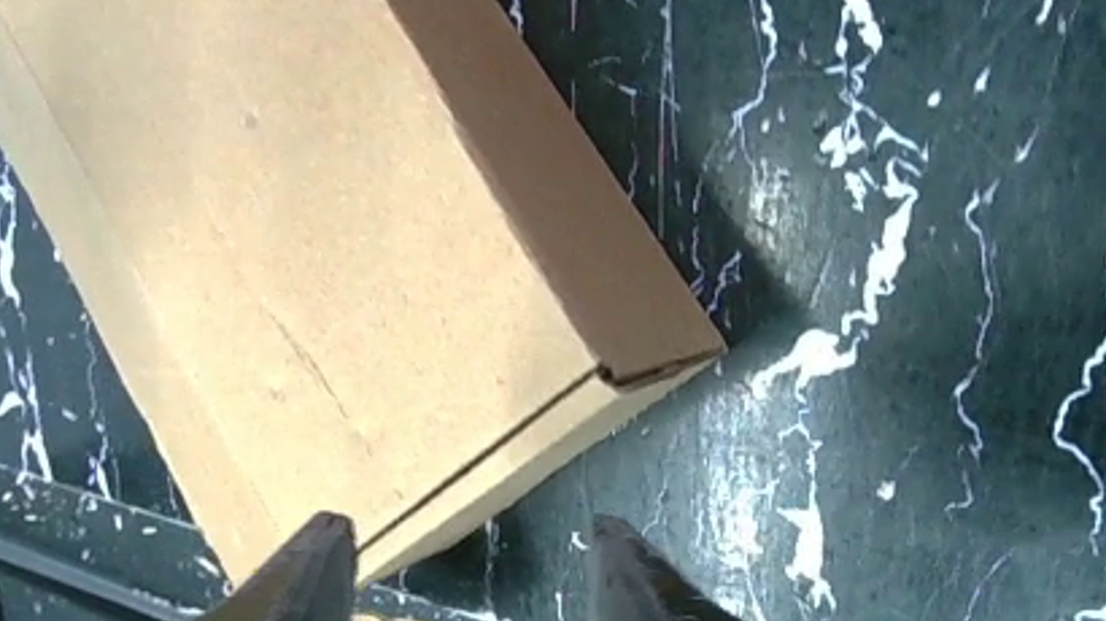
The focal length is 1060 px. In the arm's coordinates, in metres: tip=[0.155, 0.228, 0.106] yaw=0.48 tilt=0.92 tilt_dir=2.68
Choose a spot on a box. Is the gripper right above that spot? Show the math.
Box: pixel (370, 279)
Spot straight below the gripper: (748, 444)
Error right in the image ≈ -0.056 m
Error up in the image ≈ 0.036 m
Image right, in the arm's axes = (cos(yaw), sin(yaw)) = (cos(0.48), sin(0.48)) = (0.887, 0.462)
Image up, in the arm's axes = (-sin(yaw), cos(yaw)) = (-0.462, 0.887)
Move = error right × image right + error up × image up = -0.056 × (0.887, 0.462) + 0.036 × (-0.462, 0.887) = (-0.066, 0.006) m
New position = tip + move = (0.155, 0.228) + (-0.066, 0.006) = (0.089, 0.234) m
Length of the move = √((-0.066)² + 0.006²) = 0.066 m
Lined up (within 0.02 m)? 0.066 ≥ 0.02, so no
